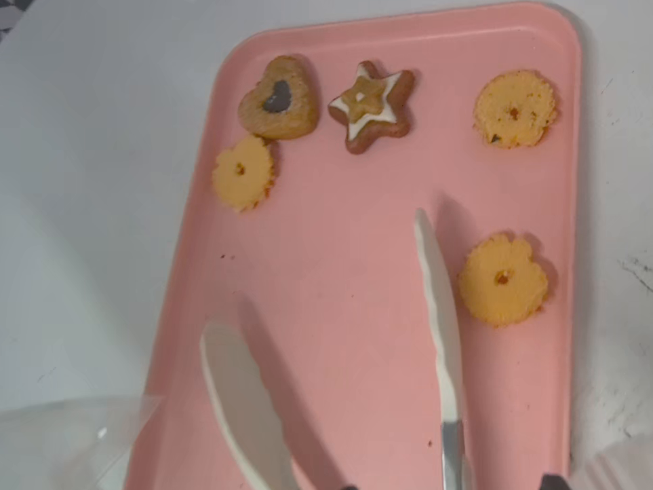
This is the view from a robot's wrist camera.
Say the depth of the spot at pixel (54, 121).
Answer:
It's about 15.4 in away.
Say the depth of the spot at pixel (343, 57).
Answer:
It's about 11.3 in away.
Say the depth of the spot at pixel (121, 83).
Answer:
It's about 14.7 in away.
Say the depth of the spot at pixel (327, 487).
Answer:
It's about 8.5 in away.
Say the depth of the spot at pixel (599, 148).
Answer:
It's about 7.9 in away.
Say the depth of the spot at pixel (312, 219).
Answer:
It's about 10.3 in away.
